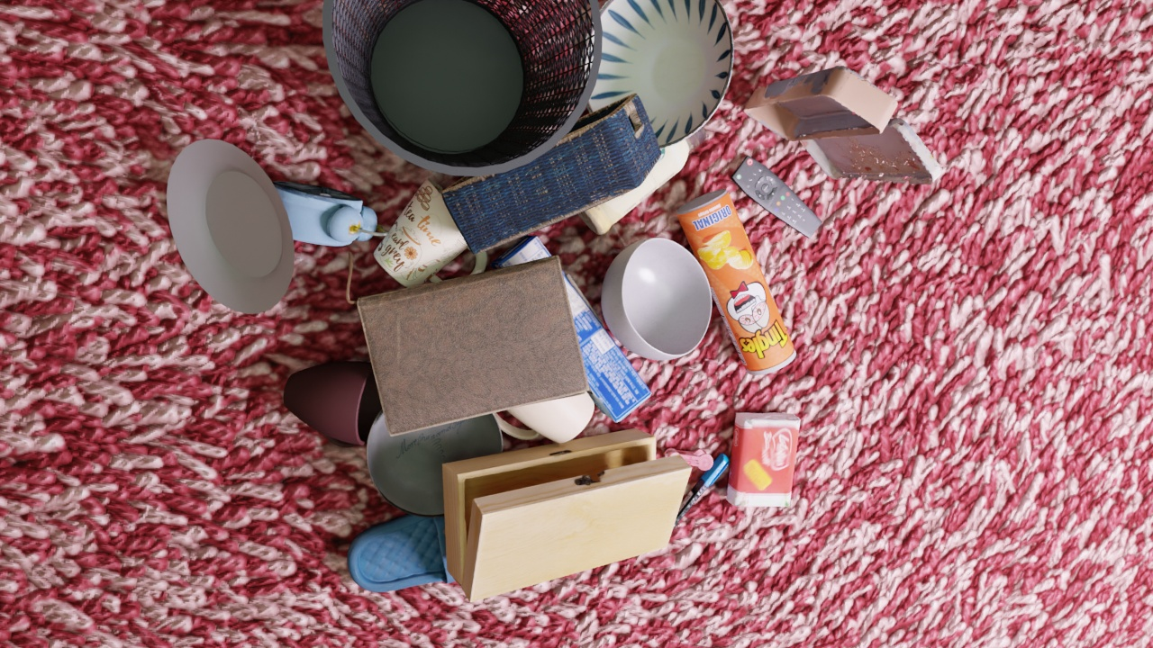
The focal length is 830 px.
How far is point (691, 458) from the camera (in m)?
0.99
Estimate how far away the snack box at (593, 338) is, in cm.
92.2
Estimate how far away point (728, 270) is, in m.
0.92
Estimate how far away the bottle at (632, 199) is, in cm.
90.9
